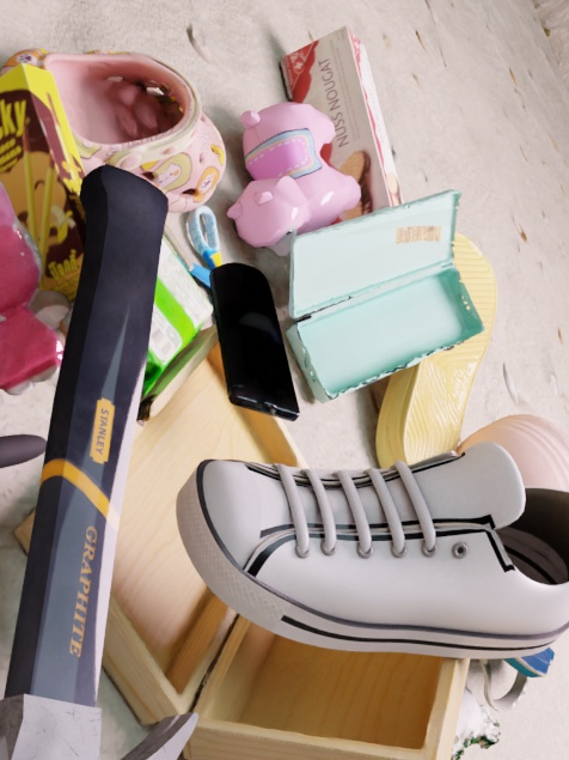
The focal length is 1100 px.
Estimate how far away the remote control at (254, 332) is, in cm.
69.4
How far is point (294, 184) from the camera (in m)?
0.845
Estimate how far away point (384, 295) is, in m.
0.852
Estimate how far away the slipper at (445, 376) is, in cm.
97.4
